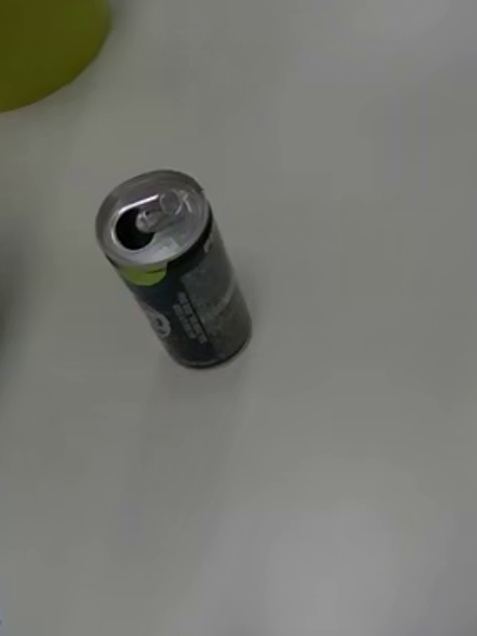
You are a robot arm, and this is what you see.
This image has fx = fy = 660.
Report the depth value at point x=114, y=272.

Depth: 42.1 cm.

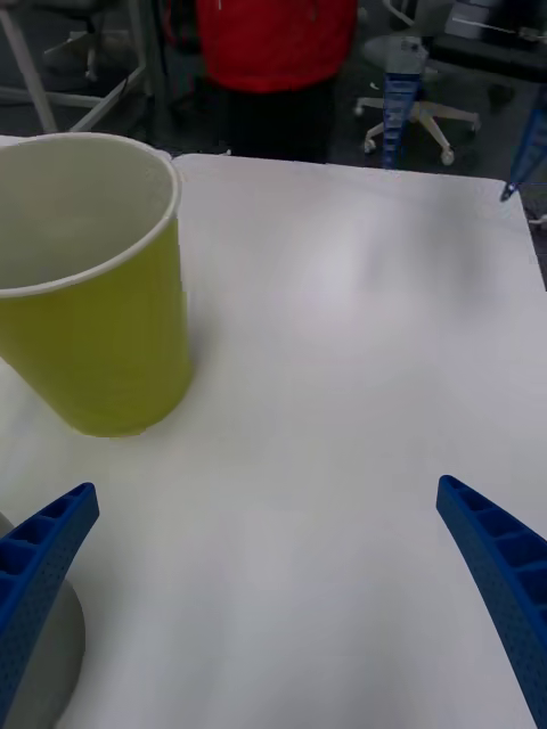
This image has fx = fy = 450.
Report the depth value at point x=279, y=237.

Depth: 66.2 cm.

